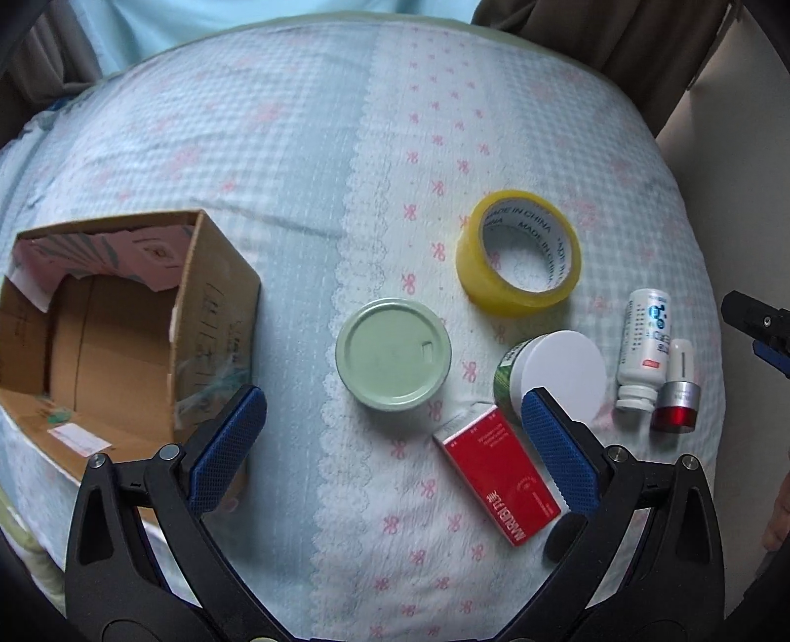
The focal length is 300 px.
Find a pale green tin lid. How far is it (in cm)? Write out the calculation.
Position in the image: (393, 353)
Edge pixels: (348, 388), (440, 319)
Apparent size = √((440 − 348)² + (388 − 319)²) = 115 px
Real size ≈ 6.7 cm
Depth = focal length × real size ÷ apparent size = 300 × 6.7 ÷ 115 = 17.5 cm
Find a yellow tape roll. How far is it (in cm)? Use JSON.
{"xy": [519, 252], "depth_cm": 24.2}
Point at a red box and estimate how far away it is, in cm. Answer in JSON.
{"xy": [501, 476], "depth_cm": 15.7}
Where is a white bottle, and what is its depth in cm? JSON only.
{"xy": [645, 348], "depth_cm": 18.7}
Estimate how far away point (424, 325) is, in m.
0.180
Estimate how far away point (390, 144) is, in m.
0.262
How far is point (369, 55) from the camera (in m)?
0.311
